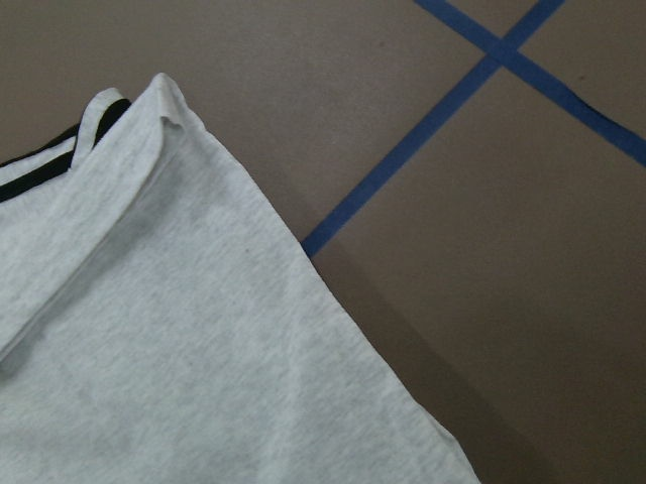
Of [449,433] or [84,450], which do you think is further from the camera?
[84,450]

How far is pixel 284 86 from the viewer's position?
10.30 inches

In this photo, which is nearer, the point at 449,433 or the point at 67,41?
the point at 449,433

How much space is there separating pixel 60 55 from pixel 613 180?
334mm

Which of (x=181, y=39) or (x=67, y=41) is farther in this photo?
(x=67, y=41)

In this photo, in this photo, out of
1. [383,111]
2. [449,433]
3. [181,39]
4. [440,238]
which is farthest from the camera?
[181,39]

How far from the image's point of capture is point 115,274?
0.253 meters

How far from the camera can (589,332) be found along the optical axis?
7.87 inches

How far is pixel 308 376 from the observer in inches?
8.41

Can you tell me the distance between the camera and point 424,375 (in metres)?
0.213

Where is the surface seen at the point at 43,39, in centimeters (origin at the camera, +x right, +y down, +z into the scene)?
(-19.0, -13.6, 31.5)

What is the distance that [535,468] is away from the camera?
0.195 metres

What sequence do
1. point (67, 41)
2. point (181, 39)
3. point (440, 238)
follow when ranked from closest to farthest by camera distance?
1. point (440, 238)
2. point (181, 39)
3. point (67, 41)

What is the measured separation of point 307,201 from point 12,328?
190 millimetres

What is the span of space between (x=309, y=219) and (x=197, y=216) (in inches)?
2.36

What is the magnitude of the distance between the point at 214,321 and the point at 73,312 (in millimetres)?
86

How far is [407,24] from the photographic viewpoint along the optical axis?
250 millimetres

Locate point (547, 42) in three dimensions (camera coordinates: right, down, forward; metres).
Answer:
(0.110, -0.097, 0.229)

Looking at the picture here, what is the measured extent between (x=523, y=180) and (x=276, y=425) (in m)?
0.162

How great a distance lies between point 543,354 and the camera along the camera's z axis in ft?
0.665

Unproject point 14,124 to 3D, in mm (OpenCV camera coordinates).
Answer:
(-203, -76, 305)

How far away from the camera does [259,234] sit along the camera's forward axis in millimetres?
235

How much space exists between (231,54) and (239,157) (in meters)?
0.066
